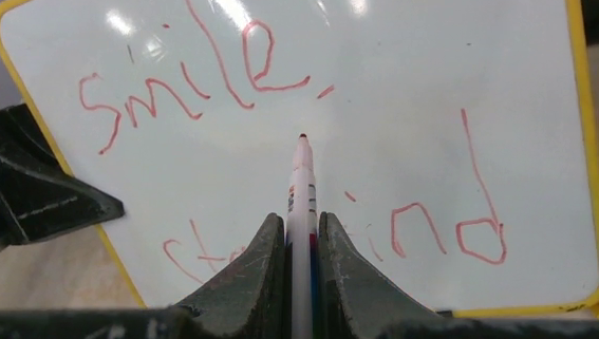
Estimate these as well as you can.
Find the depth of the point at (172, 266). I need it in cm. Looks like 36.8 centimetres.
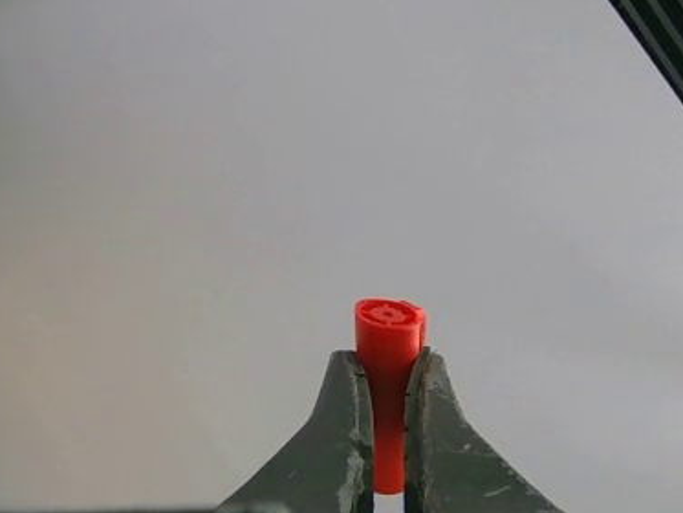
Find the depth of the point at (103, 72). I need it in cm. Looks like 91.7 centimetres.
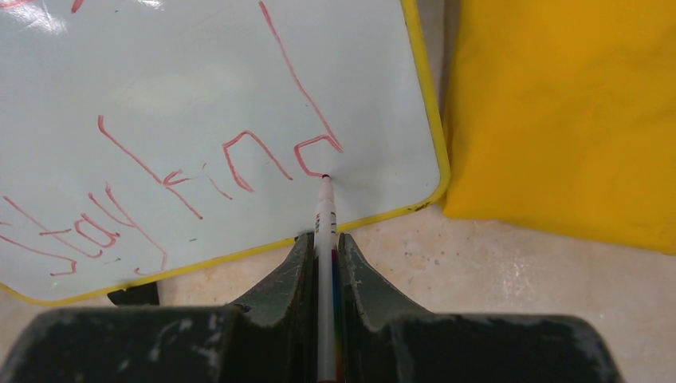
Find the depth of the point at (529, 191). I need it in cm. Looks like 20.1 centimetres.
